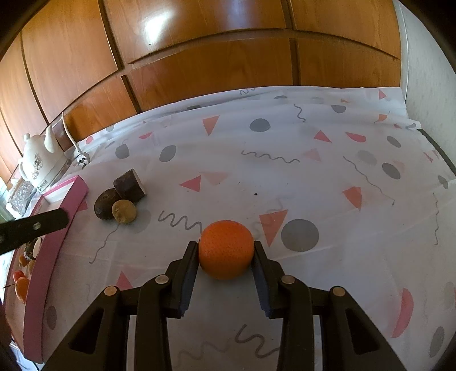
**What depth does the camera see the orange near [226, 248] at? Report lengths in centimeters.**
9.5 cm.

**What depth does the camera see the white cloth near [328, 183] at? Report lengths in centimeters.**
15.1 cm.

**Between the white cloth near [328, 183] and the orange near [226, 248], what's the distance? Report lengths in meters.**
0.124 m.

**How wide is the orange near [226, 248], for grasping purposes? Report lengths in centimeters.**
3.3 cm.

